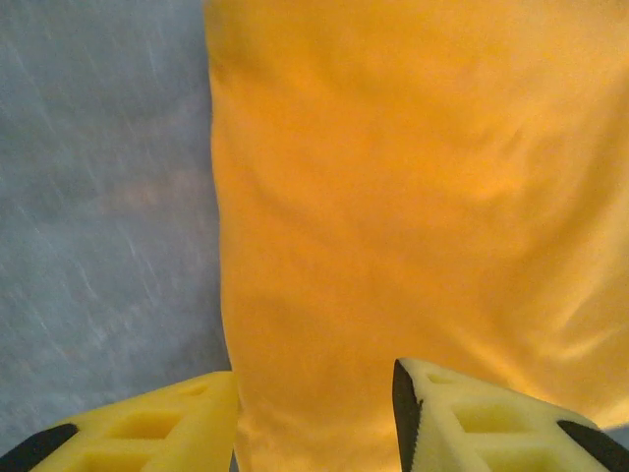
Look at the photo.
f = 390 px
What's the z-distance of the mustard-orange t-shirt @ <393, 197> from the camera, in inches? about 7.4 in
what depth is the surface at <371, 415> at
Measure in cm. about 16.9 cm
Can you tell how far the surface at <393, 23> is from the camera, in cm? about 19.6 cm
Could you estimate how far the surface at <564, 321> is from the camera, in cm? about 19.3 cm
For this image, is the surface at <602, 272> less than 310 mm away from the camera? yes
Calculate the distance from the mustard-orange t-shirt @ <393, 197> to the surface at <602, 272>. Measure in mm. about 120 mm
